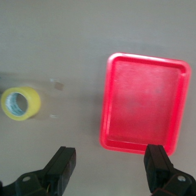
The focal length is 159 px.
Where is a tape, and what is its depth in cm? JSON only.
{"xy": [29, 107], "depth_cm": 51.4}
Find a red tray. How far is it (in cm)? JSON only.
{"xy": [145, 101], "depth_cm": 54.7}
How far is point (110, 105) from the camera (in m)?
0.55
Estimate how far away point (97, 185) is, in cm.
61.7
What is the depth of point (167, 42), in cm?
50.9
